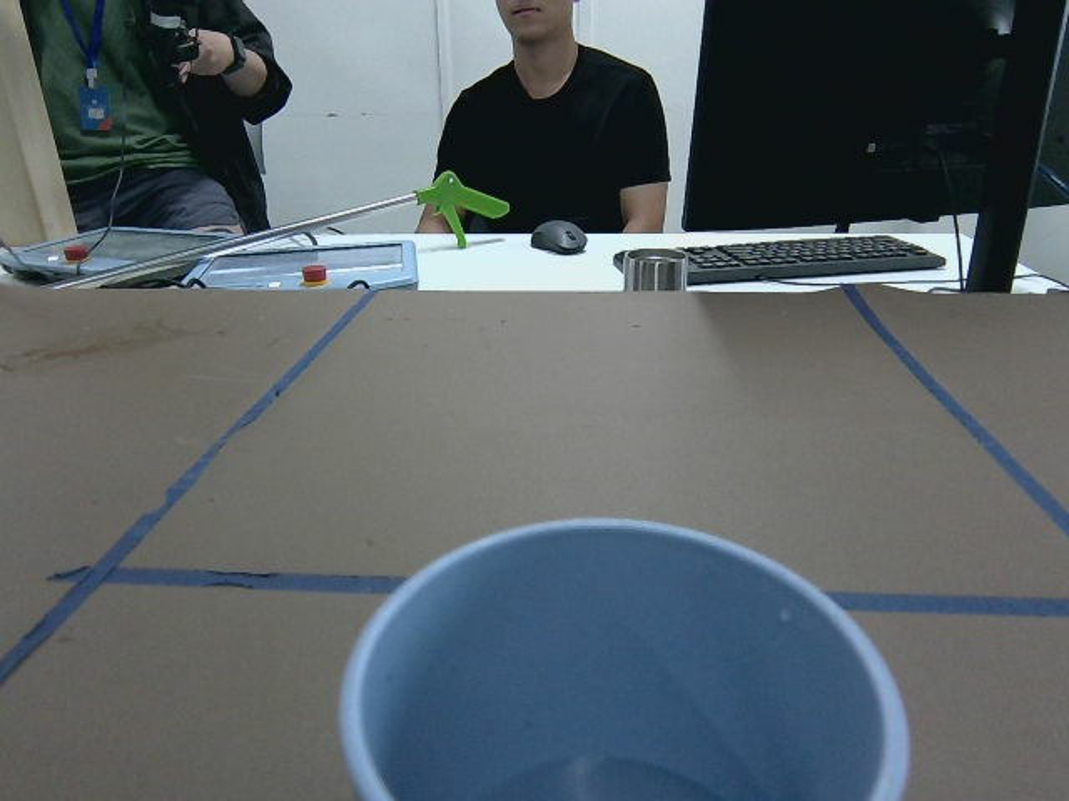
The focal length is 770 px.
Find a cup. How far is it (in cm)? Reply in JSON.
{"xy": [565, 659], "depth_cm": 15.1}
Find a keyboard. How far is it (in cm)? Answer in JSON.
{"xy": [777, 259], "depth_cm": 107.6}
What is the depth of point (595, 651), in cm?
15.1
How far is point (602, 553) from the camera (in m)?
0.143
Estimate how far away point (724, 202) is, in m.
0.691
